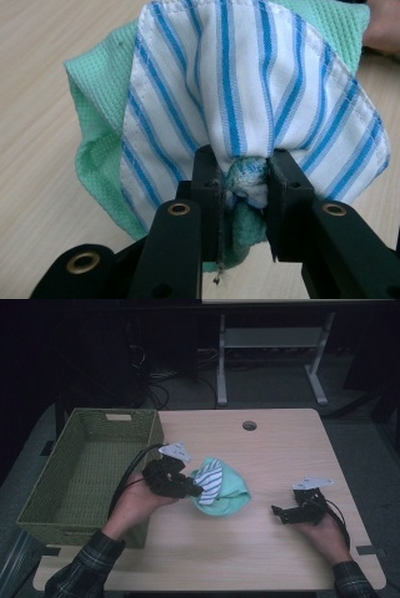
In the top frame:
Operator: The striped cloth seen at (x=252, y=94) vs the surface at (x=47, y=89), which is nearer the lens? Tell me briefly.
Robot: The striped cloth seen at (x=252, y=94) is the nearer one.
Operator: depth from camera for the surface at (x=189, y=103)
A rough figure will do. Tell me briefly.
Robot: It's about 11 cm away.
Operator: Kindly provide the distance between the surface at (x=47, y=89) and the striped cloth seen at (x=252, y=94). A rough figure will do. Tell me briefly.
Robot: Estimated: 27 cm.
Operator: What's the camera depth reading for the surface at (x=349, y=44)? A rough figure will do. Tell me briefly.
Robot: I'd estimate 11 cm.
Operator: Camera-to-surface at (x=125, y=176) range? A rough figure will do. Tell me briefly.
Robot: 12 cm, roughly.
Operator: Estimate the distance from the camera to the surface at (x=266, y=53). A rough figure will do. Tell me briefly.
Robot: Close to 9 cm.
